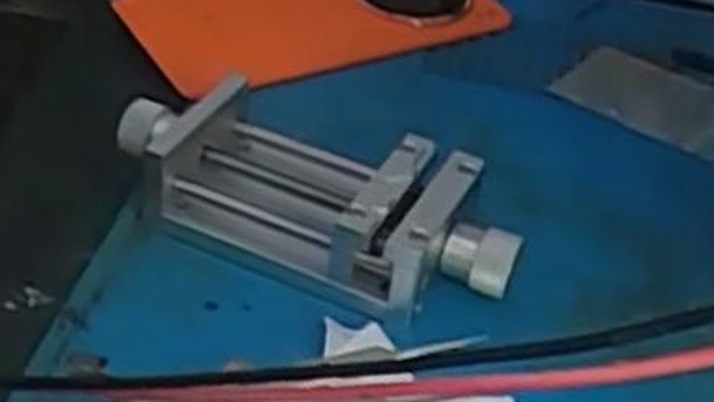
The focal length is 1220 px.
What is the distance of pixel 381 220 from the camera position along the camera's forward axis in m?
0.375

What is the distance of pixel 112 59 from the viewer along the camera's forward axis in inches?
19.04

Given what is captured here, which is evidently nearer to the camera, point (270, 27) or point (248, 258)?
point (248, 258)

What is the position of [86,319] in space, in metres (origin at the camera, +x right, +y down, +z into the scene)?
(-0.081, 0.036, 0.364)

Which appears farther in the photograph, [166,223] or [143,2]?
[143,2]

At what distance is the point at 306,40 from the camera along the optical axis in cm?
54.7

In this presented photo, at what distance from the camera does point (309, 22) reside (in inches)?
21.49

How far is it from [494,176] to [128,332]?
0.153 metres

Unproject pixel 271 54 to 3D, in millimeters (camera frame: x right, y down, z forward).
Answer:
(-39, -66, 553)

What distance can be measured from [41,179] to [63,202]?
0.58 inches

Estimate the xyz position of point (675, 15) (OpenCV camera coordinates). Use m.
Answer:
(0.142, -0.083, 0.546)

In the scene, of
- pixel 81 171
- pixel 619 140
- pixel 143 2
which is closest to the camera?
pixel 81 171

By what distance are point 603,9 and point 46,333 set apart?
0.304 m

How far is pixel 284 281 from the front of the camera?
38.6 cm

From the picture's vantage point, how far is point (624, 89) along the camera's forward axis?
486 millimetres

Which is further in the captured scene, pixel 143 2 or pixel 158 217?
pixel 143 2

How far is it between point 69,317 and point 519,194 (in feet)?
0.561

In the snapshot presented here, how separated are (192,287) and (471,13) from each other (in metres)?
0.214

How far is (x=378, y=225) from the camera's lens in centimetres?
37.6

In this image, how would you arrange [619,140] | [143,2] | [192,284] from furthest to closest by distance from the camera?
[143,2], [619,140], [192,284]

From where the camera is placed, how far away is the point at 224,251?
393mm

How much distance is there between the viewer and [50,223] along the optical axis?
40.4 centimetres

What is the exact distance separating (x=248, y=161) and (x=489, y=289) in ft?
0.314
